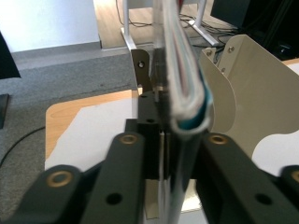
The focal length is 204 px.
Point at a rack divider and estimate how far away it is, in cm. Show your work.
Location: (254, 98)
Endpoints: (224, 47), (274, 134)
Size in the image = sqrt((274 - 224)^2 + (134 - 47)^2) = 100 px
Physical size: about 13.6 cm
Depth = focal length * physical size / size in the image = 204 * 13.6 / 100 = 27.7 cm
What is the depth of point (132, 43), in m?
1.816
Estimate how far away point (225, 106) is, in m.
0.245
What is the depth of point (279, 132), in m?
0.247
